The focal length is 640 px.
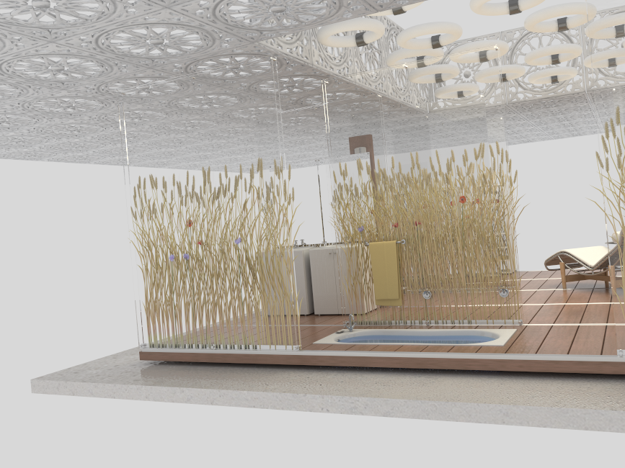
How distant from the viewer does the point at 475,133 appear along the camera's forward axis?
6.06 meters

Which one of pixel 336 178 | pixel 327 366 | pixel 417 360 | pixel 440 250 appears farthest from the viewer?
pixel 336 178

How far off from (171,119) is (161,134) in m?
0.18

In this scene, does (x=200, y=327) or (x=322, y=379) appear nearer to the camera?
(x=322, y=379)

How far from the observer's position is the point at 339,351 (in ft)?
18.0

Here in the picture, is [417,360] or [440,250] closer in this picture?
[417,360]

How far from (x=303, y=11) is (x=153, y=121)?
77.4 inches

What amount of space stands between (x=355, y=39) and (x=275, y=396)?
13.0 ft

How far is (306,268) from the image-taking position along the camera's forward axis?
7.74m

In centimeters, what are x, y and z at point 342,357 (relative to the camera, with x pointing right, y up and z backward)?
(25, -104, -543)

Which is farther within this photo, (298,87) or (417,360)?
(298,87)

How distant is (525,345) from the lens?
5.10 meters

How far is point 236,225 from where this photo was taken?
5.81m

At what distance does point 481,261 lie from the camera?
610cm

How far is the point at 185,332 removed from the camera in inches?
241

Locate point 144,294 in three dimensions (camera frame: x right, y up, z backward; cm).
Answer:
(-167, -60, -633)

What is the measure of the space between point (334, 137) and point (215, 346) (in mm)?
2469

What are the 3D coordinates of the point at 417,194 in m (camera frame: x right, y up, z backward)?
(1.04, 0.40, -6.33)

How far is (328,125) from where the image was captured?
22.0 feet

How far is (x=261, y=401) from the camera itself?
16.4 ft

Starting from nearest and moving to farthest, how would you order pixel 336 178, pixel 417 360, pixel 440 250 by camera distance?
pixel 417 360 < pixel 440 250 < pixel 336 178

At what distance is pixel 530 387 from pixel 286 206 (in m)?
2.46

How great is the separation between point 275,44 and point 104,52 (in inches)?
63.3
